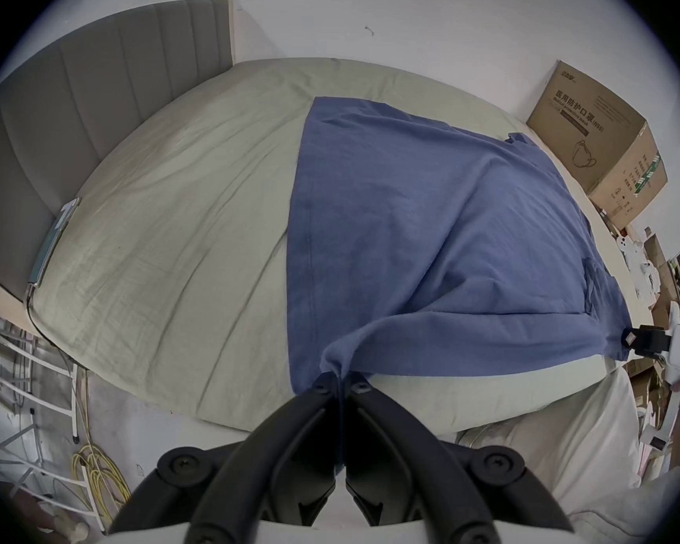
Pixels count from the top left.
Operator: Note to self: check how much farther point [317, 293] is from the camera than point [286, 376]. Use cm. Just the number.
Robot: 3.0
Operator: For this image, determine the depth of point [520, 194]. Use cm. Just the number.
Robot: 27.2
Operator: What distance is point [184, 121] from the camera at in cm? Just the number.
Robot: 30.2
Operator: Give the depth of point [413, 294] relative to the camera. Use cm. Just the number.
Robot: 17.0
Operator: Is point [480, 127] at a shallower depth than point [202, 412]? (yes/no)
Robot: no
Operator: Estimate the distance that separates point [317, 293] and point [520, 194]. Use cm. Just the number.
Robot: 35.7
